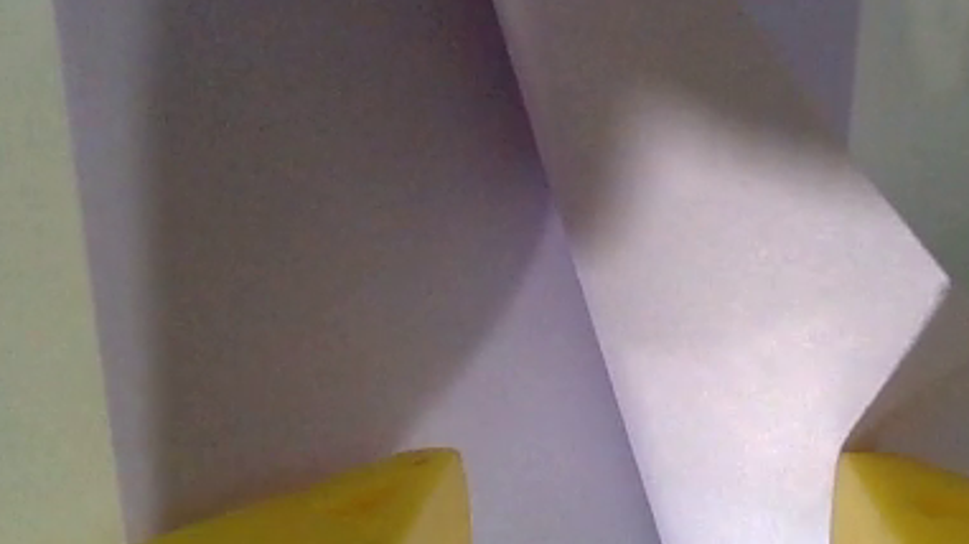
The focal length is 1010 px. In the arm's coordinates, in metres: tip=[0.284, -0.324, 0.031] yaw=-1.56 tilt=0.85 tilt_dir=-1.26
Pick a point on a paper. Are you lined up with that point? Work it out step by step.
Paper: at (339, 268)
Where the gripper would land, going straight down: (505, 424)
Offset right in the image ≈ -0.018 m
Offset up in the image ≈ 0.023 m
Image right, in the arm's axes = (cos(yaw), sin(yaw)) = (cos(-1.56), sin(-1.56)) = (0.011, -1.000)
Image up, in the arm's axes = (-sin(yaw), cos(yaw)) = (1.000, 0.011)
Move = offset right * image right + offset up * image up = -0.018 * (0.011, -1.000) + 0.023 * (1.000, 0.011) = (0.023, 0.018) m
Target = tip + move = (0.284, -0.324) + (0.023, 0.018) = (0.307, -0.306) m
Length of the move = sqrt(0.023^2 + 0.018^2) = 0.029 m
Lined up (within 0.02 m)? 0.029 >= 0.02, so no
